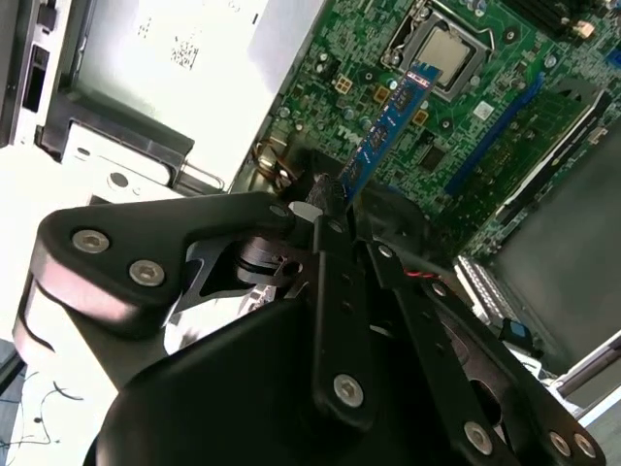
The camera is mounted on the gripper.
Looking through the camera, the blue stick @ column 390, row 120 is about 14.9cm away.
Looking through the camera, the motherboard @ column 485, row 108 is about 30.6cm away.
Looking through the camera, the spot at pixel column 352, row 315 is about 8.5cm away.
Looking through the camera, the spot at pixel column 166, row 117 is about 16.8cm away.
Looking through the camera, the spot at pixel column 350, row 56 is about 28.7cm away.
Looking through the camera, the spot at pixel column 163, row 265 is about 7.8cm away.
